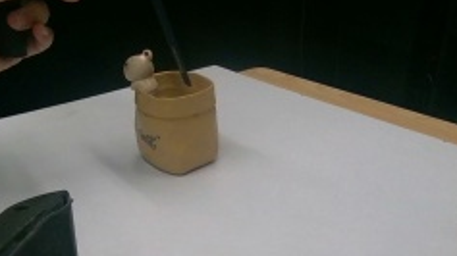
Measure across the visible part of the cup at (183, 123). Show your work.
Actual span ≈ 7.5 cm
Endpoints: (135, 123), (216, 123)
Span in the image = 216 − 135 = 81 px
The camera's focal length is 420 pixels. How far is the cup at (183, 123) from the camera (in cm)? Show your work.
Distance from the camera = focal length × actual span / span in the image = 420 × 7.5 / 81 = 38.9 cm
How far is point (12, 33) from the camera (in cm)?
34.1
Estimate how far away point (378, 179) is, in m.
0.379
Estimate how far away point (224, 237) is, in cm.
31.3
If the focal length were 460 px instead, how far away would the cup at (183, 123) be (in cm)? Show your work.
Distance from the camera = focal length × actual span / span in the image = 460 × 7.5 / 81 = 42.6 cm
